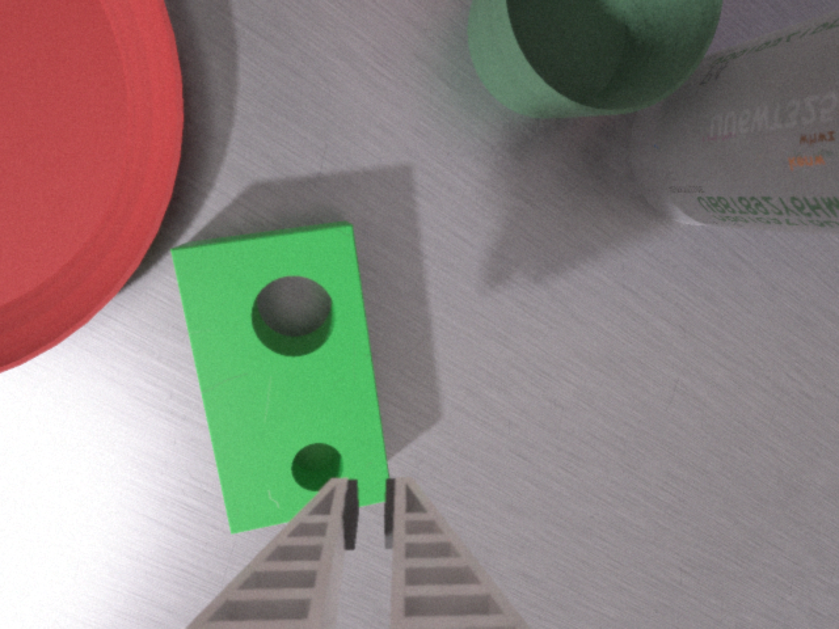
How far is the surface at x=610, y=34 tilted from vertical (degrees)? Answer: 90
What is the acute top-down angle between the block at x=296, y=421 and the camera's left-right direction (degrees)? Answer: 83
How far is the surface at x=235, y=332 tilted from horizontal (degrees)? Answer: 0
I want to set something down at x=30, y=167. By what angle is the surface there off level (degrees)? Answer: 0
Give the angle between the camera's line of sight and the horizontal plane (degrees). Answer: 74
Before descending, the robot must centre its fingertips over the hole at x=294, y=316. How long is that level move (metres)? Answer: 0.04
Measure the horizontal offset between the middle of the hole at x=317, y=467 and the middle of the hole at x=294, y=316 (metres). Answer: 0.05
